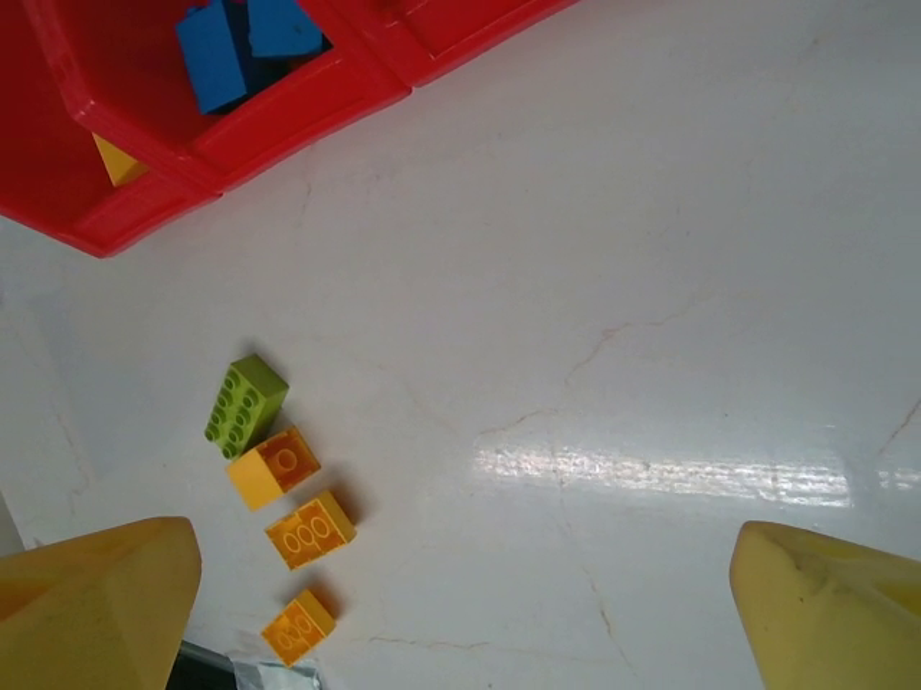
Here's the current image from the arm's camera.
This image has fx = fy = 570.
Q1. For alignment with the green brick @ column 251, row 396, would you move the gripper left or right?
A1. Left, I think.

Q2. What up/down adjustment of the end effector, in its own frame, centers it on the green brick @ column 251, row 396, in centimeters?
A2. In the tool frame, the vertical correction needed to align with the green brick @ column 251, row 396 is 9.7 cm down.

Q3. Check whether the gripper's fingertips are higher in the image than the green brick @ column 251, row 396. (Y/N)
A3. N.

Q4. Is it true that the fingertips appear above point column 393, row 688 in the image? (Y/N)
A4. Y.

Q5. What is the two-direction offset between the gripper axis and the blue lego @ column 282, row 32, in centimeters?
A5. The alignment correction needed for the blue lego @ column 282, row 32 in the end effector's frame is 7.3 cm to the left and 8.3 cm up.

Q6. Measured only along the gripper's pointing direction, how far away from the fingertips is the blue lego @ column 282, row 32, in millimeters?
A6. 185 mm.

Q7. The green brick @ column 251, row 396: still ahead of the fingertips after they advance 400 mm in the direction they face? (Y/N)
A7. N.

